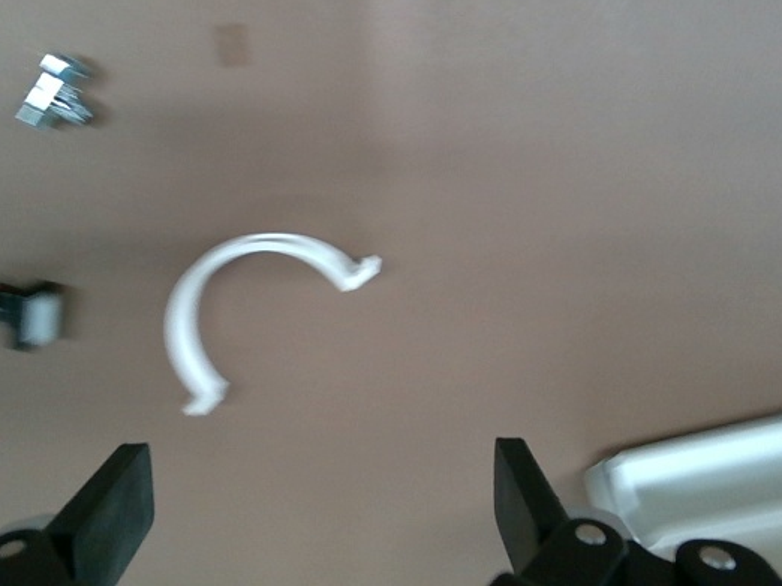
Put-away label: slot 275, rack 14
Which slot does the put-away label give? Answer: The label gives slot 275.
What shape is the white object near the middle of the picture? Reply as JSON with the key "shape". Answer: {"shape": "open arc"}
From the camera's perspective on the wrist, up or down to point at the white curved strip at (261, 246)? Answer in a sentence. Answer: Go up.
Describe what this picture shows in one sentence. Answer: Two black gripper fingers are at the bottom of a view of a brownish surface with a white curved piece, a shiny metallic item, a dark item at the left edge and a pale tray-like object at the lower right.
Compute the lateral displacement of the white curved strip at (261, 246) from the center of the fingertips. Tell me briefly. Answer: 69mm to the left, more or less.
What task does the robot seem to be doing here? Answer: Probably picking up small objects
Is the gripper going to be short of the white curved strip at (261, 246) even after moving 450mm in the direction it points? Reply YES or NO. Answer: NO.
